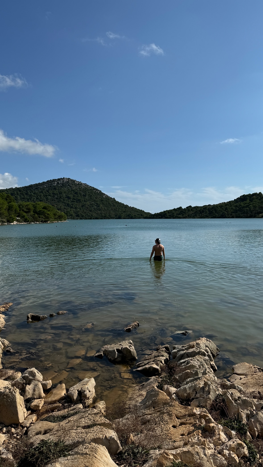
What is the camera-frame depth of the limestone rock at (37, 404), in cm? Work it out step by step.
Edge pixels: (30, 404), (43, 404)
Real size parallel to the image plane ≈ 27.4 cm
Apparent size = 43 - 30 = 13 px
Focal length ≈ 250 px
Distance from the camera = focal length × real size / apparent size = 250 × 27.4 / 13 = 526.9 cm
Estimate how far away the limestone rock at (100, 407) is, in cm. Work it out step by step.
Edge pixels: (103, 400), (103, 414)
Real size parallel to the image plane ≈ 28.9 cm
Apparent size = 414 - 400 = 14 px
Distance from the camera = focal length × real size / apparent size = 250 × 28.9 / 14 = 516.1 cm
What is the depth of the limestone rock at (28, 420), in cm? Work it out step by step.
Edge pixels: (21, 425), (36, 415)
Real size parallel to the image plane ≈ 36.1 cm
Apparent size = √((36 - 21)² + (425 - 415)²) = 18 px
Distance from the camera = focal length × real size / apparent size = 250 × 36.1 / 18 = 501.4 cm
